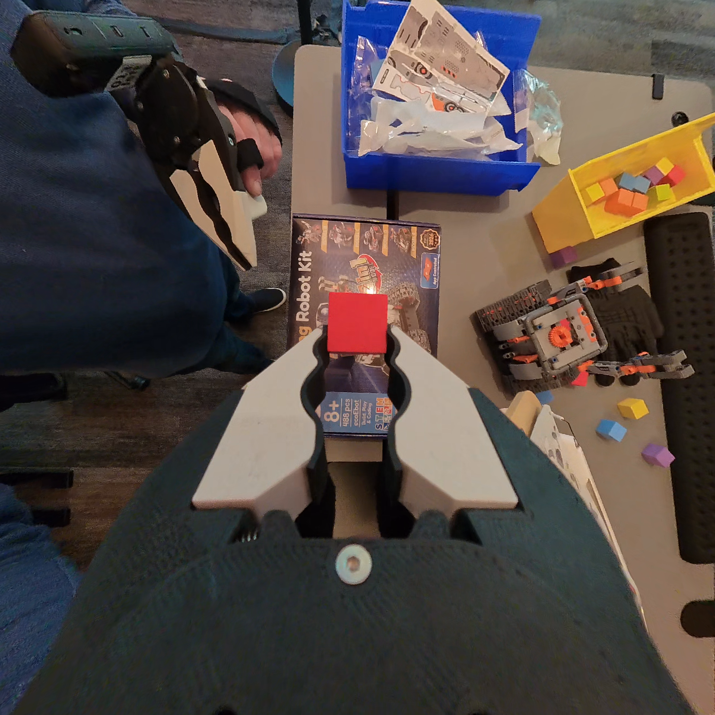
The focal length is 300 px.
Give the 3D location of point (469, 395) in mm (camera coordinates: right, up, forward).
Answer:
(34, -12, 91)

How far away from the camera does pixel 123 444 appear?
4.849 ft

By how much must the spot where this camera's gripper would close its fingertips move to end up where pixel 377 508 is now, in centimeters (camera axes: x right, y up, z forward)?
(3.2, -26.5, 34.3)

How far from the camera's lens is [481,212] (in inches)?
20.39

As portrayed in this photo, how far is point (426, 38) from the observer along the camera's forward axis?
0.426 m

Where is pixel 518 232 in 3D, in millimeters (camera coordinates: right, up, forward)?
(280, 218, 522)

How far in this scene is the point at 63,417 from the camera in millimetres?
1459

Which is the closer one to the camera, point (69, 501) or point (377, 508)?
point (377, 508)

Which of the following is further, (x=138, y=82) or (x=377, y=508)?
(x=377, y=508)

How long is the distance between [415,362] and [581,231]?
493mm

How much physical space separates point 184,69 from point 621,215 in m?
0.673

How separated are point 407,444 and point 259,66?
7.154 ft

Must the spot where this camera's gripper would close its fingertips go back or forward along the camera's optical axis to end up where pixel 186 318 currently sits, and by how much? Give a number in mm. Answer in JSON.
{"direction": "forward", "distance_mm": 336}

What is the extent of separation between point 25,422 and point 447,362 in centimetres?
201.1

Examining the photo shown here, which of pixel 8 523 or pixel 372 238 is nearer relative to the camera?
pixel 8 523

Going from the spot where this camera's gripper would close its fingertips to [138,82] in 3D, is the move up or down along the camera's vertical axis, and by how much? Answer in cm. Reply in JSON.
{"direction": "up", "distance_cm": 20.7}

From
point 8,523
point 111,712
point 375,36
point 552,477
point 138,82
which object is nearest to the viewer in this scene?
point 111,712

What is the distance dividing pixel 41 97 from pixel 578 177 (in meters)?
0.624

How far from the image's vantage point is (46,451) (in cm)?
145.1

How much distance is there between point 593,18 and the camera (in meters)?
1.668

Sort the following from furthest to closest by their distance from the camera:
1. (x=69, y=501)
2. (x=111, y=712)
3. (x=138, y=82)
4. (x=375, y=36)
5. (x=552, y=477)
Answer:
(x=69, y=501)
(x=375, y=36)
(x=138, y=82)
(x=552, y=477)
(x=111, y=712)

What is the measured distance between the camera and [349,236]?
1.447 ft

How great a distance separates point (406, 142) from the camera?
393 millimetres

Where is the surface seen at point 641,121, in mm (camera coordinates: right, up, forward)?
(512, 426, 542)

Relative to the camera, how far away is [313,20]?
1.576m

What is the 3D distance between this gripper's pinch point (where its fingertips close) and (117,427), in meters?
1.813

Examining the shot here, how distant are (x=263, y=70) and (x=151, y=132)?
184.9 centimetres
